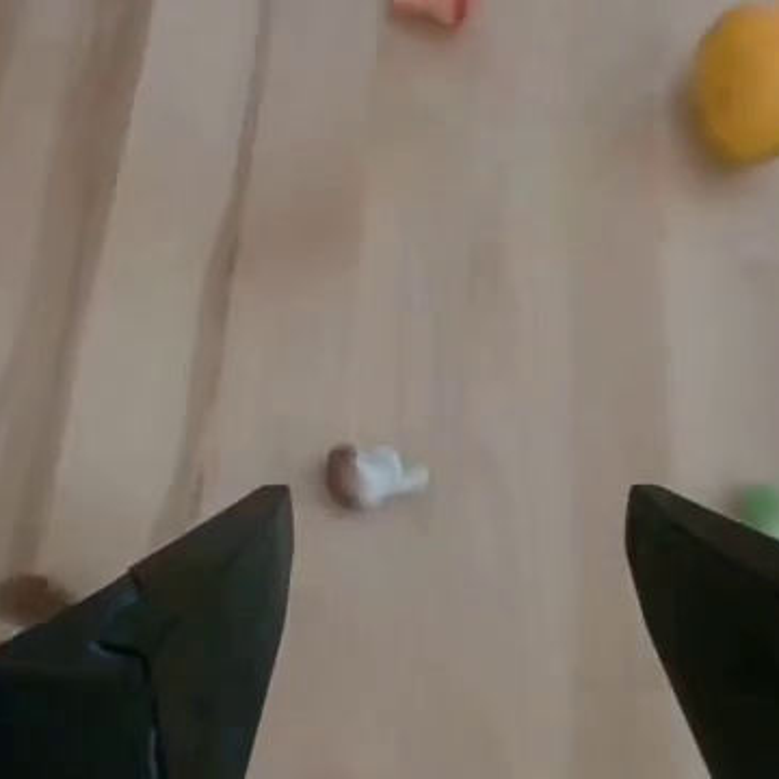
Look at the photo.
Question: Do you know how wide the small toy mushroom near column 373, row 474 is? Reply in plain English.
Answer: That'd be about 2 cm.

